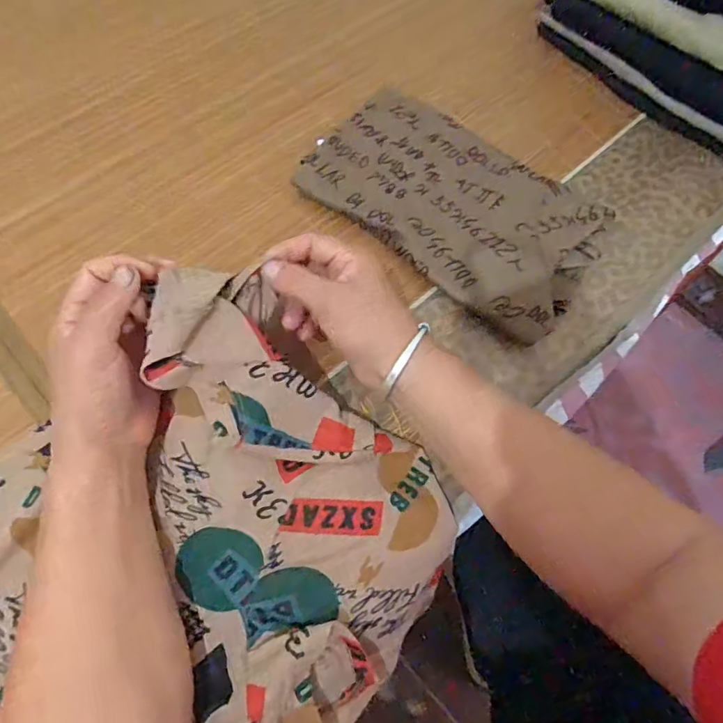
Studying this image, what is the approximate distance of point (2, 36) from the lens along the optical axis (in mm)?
523

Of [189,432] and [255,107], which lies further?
[255,107]

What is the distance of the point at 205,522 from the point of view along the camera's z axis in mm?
322

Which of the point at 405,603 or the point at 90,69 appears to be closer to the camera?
the point at 405,603

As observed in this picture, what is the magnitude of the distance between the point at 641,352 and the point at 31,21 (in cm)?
109.1

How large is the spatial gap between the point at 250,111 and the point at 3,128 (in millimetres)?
229

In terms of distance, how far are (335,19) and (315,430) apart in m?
0.438

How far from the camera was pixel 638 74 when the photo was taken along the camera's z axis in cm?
49.6

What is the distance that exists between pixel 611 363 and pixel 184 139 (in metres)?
0.433

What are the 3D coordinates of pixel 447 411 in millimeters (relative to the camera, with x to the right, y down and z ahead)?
(56, 32, 326)

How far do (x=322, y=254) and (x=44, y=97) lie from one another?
37.4 cm

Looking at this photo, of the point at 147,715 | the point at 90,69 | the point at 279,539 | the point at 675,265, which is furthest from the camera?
the point at 90,69

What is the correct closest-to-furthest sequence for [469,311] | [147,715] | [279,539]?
[147,715], [279,539], [469,311]

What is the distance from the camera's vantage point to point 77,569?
27.1cm

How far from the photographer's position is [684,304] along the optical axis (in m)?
0.946

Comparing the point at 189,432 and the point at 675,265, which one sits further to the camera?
the point at 675,265

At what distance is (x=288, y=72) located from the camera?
1.619ft

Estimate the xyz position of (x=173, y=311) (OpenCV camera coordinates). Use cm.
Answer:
(-10.8, -2.8, 28.7)

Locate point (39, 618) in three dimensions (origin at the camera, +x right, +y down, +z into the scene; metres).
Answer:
(-0.168, 0.134, 0.261)

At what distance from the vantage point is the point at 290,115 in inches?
18.54

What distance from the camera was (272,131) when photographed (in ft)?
1.530

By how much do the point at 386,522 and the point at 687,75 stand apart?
48.8 centimetres

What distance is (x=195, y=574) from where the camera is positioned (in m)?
0.322
